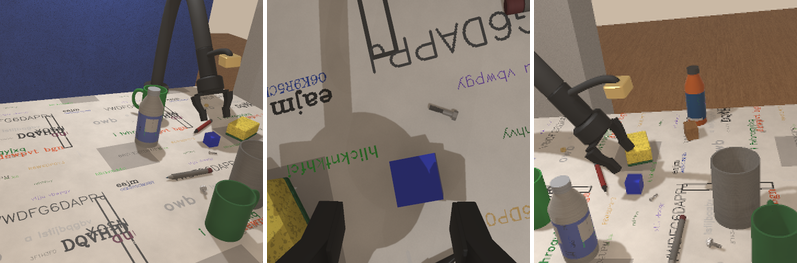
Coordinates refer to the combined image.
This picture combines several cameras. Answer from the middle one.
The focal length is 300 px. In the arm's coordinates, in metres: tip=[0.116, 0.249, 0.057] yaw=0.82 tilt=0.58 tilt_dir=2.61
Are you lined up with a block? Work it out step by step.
Block: at (416, 180)
Spot straight below the gripper: (406, 202)
Offset right in the image ≈ 0.006 m
Offset up in the image ≈ 0.014 m
Image right, in the arm's axes = (cos(yaw), sin(yaw)) = (cos(0.82), sin(0.82)) = (0.682, 0.731)
Image up, in the arm's axes = (-sin(yaw), cos(yaw)) = (-0.731, 0.682)
Move = offset right · image right + offset up · image up = 0.006 · (0.682, 0.731) + 0.014 · (-0.731, 0.682) = (-0.006, 0.014) m
Goal = tip + move = (0.116, 0.249) + (-0.006, 0.014) = (0.110, 0.263) m
Length of the move = √((-0.006)² + 0.014²) = 0.015 m
Lined up (within 0.02 m)? 0.015 < 0.02, so yes
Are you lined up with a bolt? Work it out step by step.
Bolt: at (445, 111)
Spot straight below the gripper: (406, 202)
Offset right in the image ≈ 0.025 m
Offset up in the image ≈ 0.060 m
Image right, in the arm's axes = (cos(yaw), sin(yaw)) = (cos(0.82), sin(0.82)) = (0.682, 0.731)
Image up, in the arm's axes = (-sin(yaw), cos(yaw)) = (-0.731, 0.682)
Move = offset right · image right + offset up · image up = 0.025 · (0.682, 0.731) + 0.060 · (-0.731, 0.682) = (-0.027, 0.059) m
Goal = tip + move = (0.116, 0.249) + (-0.027, 0.059) = (0.089, 0.308) m
Length of the move = √((-0.027)² + 0.059²) = 0.065 m
Lined up (within 0.02 m)? 0.065 ≥ 0.02, so no
